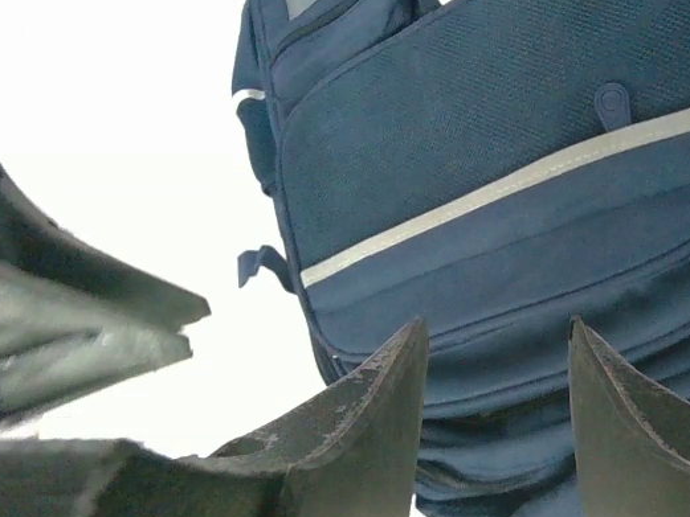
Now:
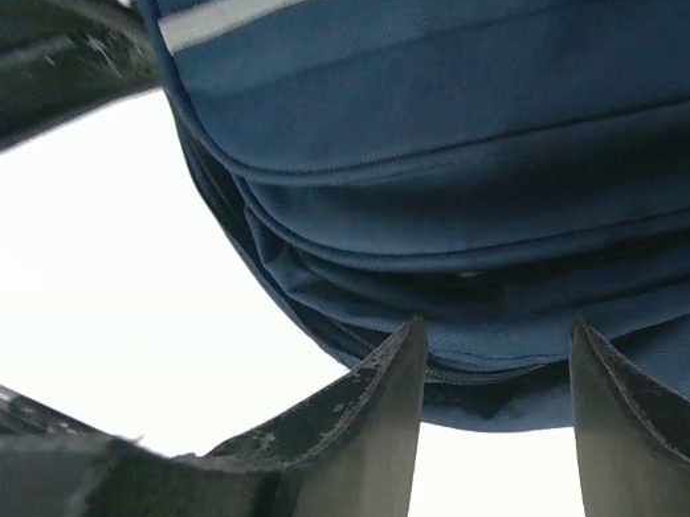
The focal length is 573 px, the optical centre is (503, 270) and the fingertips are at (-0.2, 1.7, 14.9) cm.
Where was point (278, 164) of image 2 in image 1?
[361, 349]
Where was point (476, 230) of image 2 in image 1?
[484, 382]
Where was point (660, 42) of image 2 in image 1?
[570, 256]
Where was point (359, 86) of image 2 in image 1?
[406, 298]
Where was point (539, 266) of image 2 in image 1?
[525, 405]
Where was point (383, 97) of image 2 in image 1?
[419, 303]
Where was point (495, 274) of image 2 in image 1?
[499, 413]
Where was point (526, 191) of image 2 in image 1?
[510, 353]
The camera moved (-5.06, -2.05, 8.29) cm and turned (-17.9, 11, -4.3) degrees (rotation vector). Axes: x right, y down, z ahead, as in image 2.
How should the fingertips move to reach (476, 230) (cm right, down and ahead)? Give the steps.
Match in image 1: (484, 382)
Lens distortion: small
Without the rotation = (484, 382) rotated by (17.9, -11, 4.3) degrees = (370, 195)
Shift in x = 370 - 476 = -106 px
Pixels from centre = 370 - 503 = -133 px
Depth = (focal length × move right - pixels from centre × move ahead) / shift = (573 × (-5.06) - (-133) × 8.29) / (-106) = (-2899.38 - (-1102.57)) / (-106) = -1796.81 / (-106) = 17.0 cm
Right of the camera = (x - centre x) × depth / focal length = (476 - 503) × 17.0 / 573 = -0.8 cm
Down from the camera = (y - centre y) × depth / focal length = (230 - 270) × 17.0 / 573 = -1.2 cm
Offset = (right, down, depth) - fingertips = (-0.8, -1.2, 17.0) - (-0.2, 1.7, 14.9) = (-0.6, -2.9, 2.1) cm
Would the fingertips close on that exact spot? no
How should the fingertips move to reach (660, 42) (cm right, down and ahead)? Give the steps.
Match in image 1: (570, 256)
Lens distortion: small
Without the rotation = (570, 256) rotated by (17.9, -11, 4.3) degrees = (467, 71)
Shift in x = 467 - 660 = -193 px
Pixels from centre = 467 - 503 = -36 px
Depth = (focal length × move right - pixels from centre × move ahead) / shift = (573 × (-5.06) - (-36) × 8.29) / (-193) = (-2899.38 - (-298.44)) / (-193) = -2600.94 / (-193) = 13.5 cm
Right of the camera = (x - centre x) × depth / focal length = (660 - 503) × 13.5 / 573 = 3.7 cm
Down from the camera = (y - centre y) × depth / focal length = (42 - 270) × 13.5 / 573 = -5.4 cm
Offset = (right, down, depth) - fingertips = (3.7, -5.4, 13.5) - (-0.2, 1.7, 14.9) = (3.9, -7.1, -1.4) cm
Would the fingertips close on that exact spot? no
